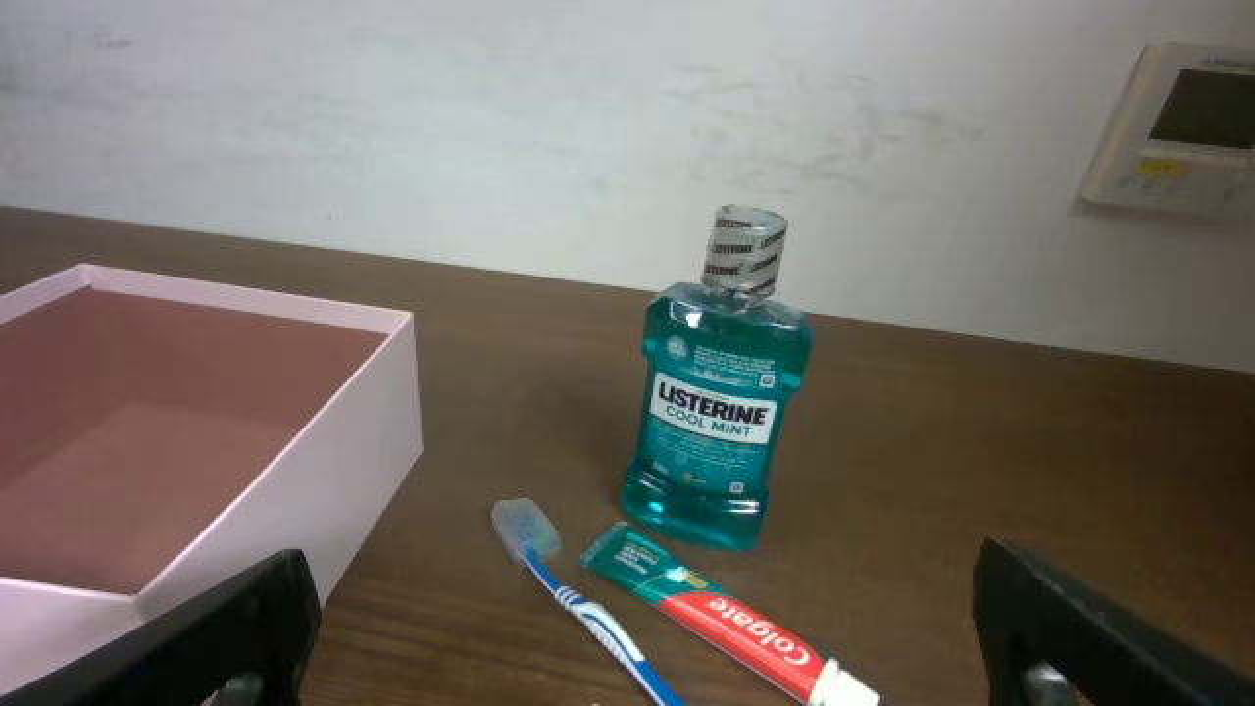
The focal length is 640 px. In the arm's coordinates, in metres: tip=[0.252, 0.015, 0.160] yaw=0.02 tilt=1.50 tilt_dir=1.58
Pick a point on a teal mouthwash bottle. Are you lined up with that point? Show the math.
Teal mouthwash bottle: at (726, 346)
Going straight down, the gripper lands: below the picture
Offset right in the picture: about 0.051 m
Offset up in the picture: about 0.179 m
Picture right, in the arm's axes = (cos(yaw), sin(yaw)) = (cos(0.02), sin(0.02)) = (1.000, 0.020)
Picture up, in the arm's axes = (-sin(yaw), cos(yaw)) = (-0.020, 1.000)
Move = offset right * picture right + offset up * picture up = 0.051 * (1.000, 0.020) + 0.179 * (-0.020, 1.000) = (0.047, 0.180) m
Target = tip + move = (0.252, 0.015) + (0.047, 0.180) = (0.299, 0.195) m
Length of the move = sqrt(0.047^2 + 0.180^2) = 0.186 m
Lined up (within 0.02 m)? 0.186 >= 0.02, so no
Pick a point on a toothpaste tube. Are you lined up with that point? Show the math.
Toothpaste tube: at (699, 605)
Going straight down, the gripper lands: below the picture
Offset right in the picture: about 0.050 m
Offset up in the picture: about 0.126 m
Picture right, in the arm's axes = (cos(yaw), sin(yaw)) = (cos(0.02), sin(0.02)) = (1.000, 0.020)
Picture up, in the arm's axes = (-sin(yaw), cos(yaw)) = (-0.020, 1.000)
Move = offset right * picture right + offset up * picture up = 0.050 * (1.000, 0.020) + 0.126 * (-0.020, 1.000) = (0.047, 0.127) m
Target = tip + move = (0.252, 0.015) + (0.047, 0.127) = (0.299, 0.142) m
Length of the move = sqrt(0.047^2 + 0.127^2) = 0.135 m
Lined up (within 0.02 m)? 0.135 >= 0.02, so no
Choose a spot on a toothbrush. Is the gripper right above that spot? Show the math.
Toothbrush: at (520, 522)
Going straight down, the gripper lands: below the picture
Offset right in the picture: about -0.036 m
Offset up in the picture: about 0.179 m
Picture right, in the arm's axes = (cos(yaw), sin(yaw)) = (cos(0.02), sin(0.02)) = (1.000, 0.020)
Picture up, in the arm's axes = (-sin(yaw), cos(yaw)) = (-0.020, 1.000)
Move = offset right * picture right + offset up * picture up = -0.036 * (1.000, 0.020) + 0.179 * (-0.020, 1.000) = (-0.040, 0.178) m
Target = tip + move = (0.252, 0.015) + (-0.040, 0.178) = (0.212, 0.193) m
Length of the move = sqrt((-0.040)^2 + 0.178^2) = 0.182 m
Lined up (within 0.02 m)? 0.182 >= 0.02, so no
